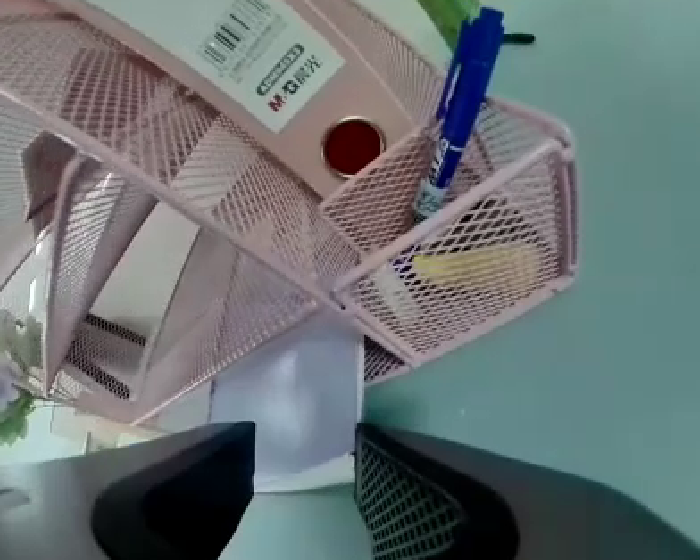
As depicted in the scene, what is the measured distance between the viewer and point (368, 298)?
109 millimetres

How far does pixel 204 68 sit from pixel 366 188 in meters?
0.089

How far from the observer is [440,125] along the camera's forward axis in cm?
10.2

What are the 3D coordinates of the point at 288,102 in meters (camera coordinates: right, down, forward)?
(-0.024, -0.076, 0.101)

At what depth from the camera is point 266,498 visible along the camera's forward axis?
15.1 centimetres

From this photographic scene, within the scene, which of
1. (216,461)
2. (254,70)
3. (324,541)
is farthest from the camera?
(324,541)

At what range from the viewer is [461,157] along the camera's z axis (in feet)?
0.348

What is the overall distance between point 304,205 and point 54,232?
0.099 metres

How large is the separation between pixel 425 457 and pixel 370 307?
0.059 meters

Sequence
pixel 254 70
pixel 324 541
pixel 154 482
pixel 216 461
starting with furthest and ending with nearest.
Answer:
pixel 324 541 > pixel 254 70 > pixel 216 461 > pixel 154 482

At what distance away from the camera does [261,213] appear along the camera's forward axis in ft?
0.294

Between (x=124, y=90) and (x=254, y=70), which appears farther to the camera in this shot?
(x=254, y=70)

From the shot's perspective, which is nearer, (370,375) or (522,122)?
(522,122)

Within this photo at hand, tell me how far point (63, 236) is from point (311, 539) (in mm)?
196

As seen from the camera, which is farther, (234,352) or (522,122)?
(234,352)

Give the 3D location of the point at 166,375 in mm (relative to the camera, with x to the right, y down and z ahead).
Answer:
(-138, 74, 169)

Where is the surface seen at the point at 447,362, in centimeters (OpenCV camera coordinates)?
(5.2, 4.3, 13.8)

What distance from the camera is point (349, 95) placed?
4.11 inches

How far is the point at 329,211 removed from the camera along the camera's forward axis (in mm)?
134

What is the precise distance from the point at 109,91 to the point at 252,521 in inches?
10.10

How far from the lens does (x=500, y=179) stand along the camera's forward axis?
0.070m

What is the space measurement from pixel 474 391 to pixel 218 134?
164mm

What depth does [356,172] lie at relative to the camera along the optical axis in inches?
5.05
